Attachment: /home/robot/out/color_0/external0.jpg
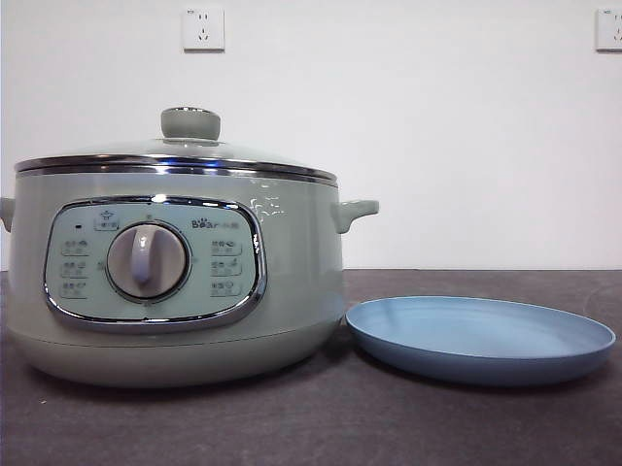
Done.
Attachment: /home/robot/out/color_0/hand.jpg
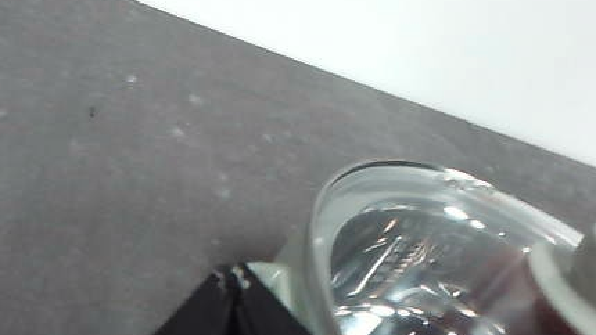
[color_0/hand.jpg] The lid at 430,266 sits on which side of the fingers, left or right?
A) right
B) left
A

